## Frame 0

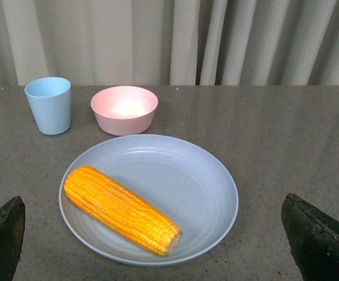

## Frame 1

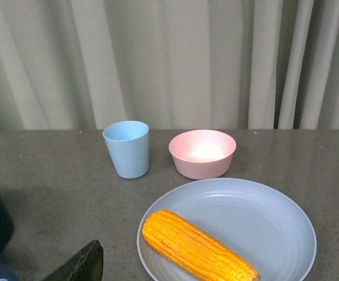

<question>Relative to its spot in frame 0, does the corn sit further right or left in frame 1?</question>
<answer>right</answer>
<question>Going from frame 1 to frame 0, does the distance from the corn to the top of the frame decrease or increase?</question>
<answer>decrease</answer>
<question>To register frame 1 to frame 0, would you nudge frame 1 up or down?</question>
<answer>up</answer>
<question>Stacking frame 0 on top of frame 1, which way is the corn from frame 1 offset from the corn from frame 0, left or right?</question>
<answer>right</answer>
